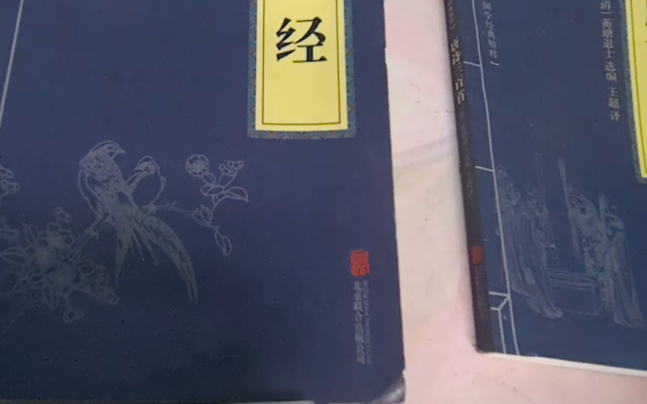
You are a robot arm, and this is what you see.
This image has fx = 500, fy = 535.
lens-to-spot at (545, 8) distance:
25 cm
farther one between the spot at (457, 188) and the spot at (242, 93):
the spot at (457, 188)
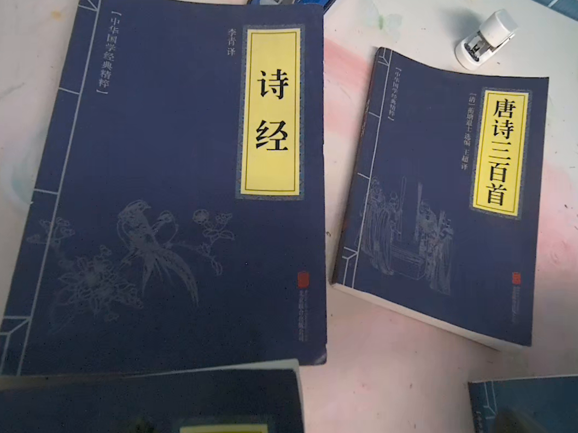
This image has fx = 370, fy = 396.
lens-to-spot at (257, 145) distance:
19 cm
farther one between the spot at (528, 111) and the spot at (207, 175):
the spot at (528, 111)
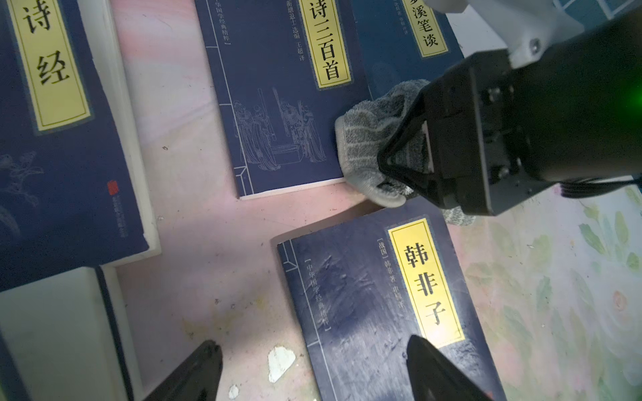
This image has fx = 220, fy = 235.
lens-to-spot at (348, 151) distance:
17 cm
farther one between the spot at (427, 190) and the spot at (217, 137):
the spot at (217, 137)
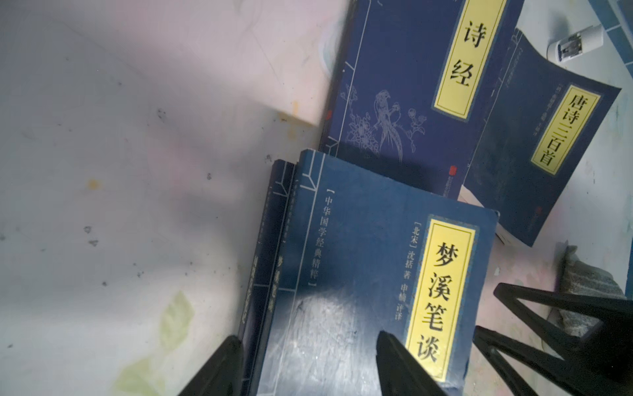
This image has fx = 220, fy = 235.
lens-to-spot at (74, 25) distance:
10 cm
farther one between the spot at (354, 290) and the spot at (292, 144):
the spot at (292, 144)
